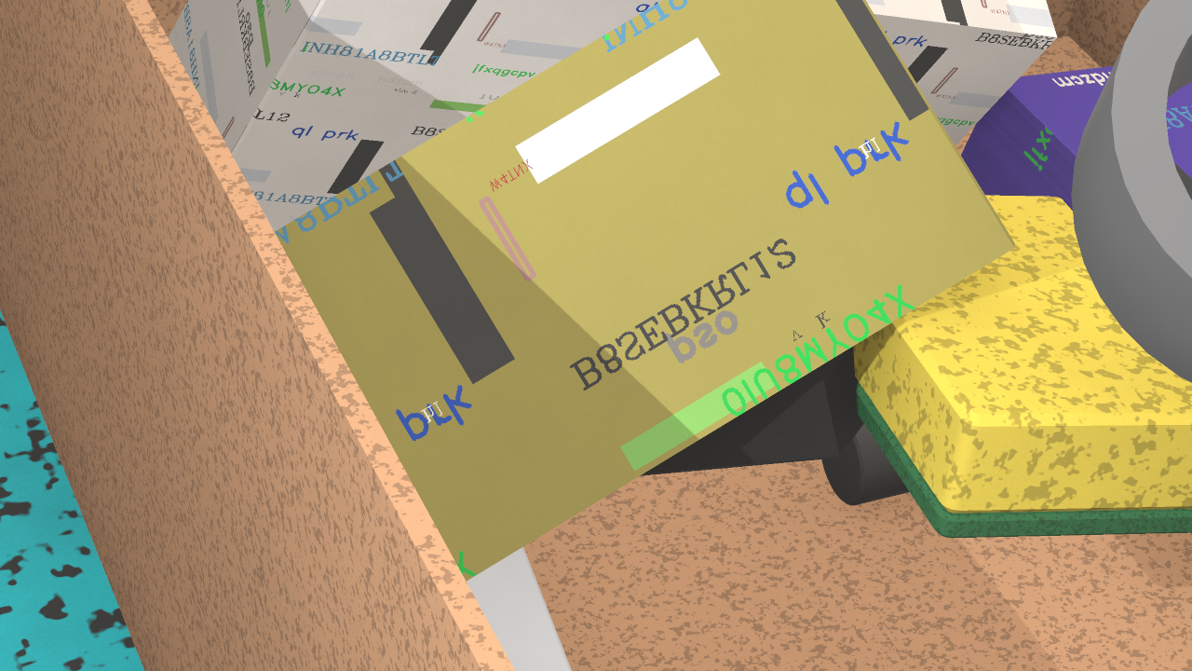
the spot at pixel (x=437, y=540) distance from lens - 458 mm
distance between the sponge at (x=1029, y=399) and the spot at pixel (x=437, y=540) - 219 mm
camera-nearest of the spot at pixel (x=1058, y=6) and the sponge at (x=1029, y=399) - the sponge at (x=1029, y=399)
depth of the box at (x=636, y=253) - 656 mm
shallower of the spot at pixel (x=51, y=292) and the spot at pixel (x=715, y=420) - the spot at pixel (x=715, y=420)
